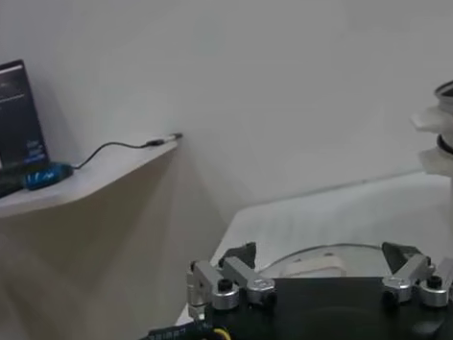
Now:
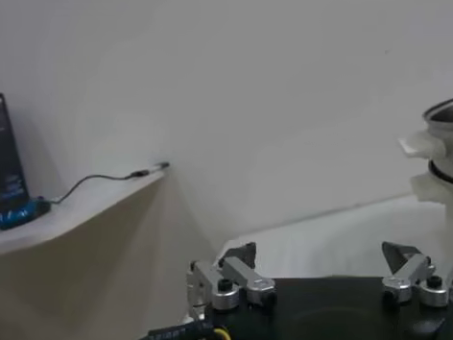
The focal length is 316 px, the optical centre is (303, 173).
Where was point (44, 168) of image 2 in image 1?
[62, 135]
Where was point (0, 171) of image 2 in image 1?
[22, 136]
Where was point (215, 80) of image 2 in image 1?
[229, 52]
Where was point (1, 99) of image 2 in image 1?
[21, 66]
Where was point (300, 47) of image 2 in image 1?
[315, 21]
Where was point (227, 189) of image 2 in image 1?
[239, 161]
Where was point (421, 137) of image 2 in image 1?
[432, 113]
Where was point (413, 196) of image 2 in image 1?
[419, 173]
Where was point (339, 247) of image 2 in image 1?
[346, 218]
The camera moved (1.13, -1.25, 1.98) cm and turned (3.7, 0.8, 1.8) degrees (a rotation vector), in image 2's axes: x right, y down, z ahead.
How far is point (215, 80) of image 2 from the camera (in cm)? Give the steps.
Same point in image 1: (229, 52)
Lens distortion: small
Without the rotation = (229, 52) rotated by (-3.7, -0.8, -1.8) degrees = (223, 77)
Shift in x = 223 - 215 = 8 px, too small to triangulate
Estimated depth ≈ 67.6 cm
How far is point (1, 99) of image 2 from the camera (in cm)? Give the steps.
Same point in image 1: (21, 66)
Lens distortion: small
Without the rotation = (21, 66) rotated by (-3.7, -0.8, -1.8) degrees = (15, 96)
Shift in x = 15 - 1 = 14 px
Pixels from centre = 15 - 303 = -288 px
Depth = (focal length × move right - pixels from centre × move ahead) / shift = (316 × 1.13 - (-288) × 1.98) / 14 = (357.08 - (-570.24)) / 14 = 927.32 / 14 = 66.2 cm
